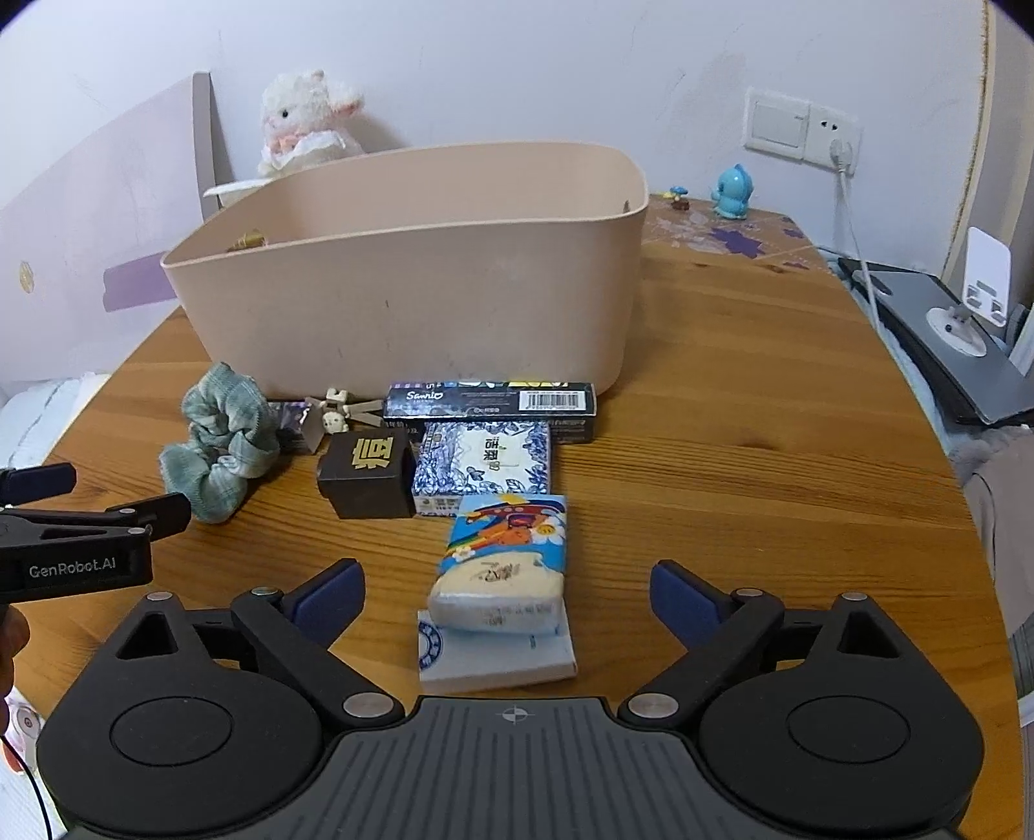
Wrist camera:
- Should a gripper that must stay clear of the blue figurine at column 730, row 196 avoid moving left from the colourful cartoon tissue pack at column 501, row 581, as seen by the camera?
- No.
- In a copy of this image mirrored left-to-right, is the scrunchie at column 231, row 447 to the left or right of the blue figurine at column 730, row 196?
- Right.
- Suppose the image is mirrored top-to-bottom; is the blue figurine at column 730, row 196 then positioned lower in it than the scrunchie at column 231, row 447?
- Yes.
